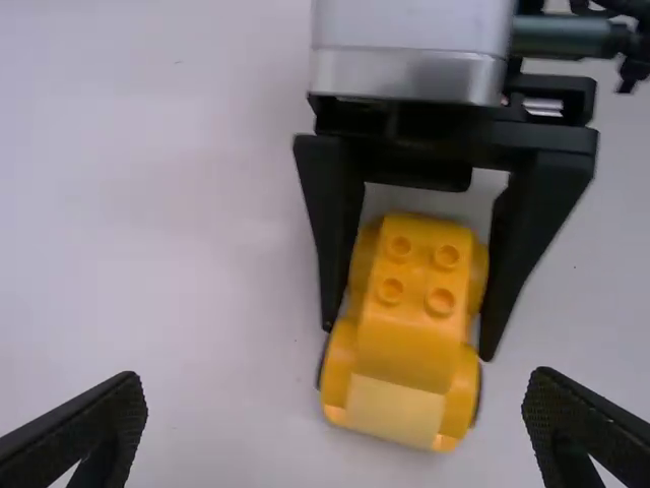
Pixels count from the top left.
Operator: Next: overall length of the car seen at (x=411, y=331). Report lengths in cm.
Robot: 9 cm
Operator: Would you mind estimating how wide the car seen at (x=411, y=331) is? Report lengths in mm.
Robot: 50 mm
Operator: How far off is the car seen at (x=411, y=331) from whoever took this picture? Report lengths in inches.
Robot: 5 in
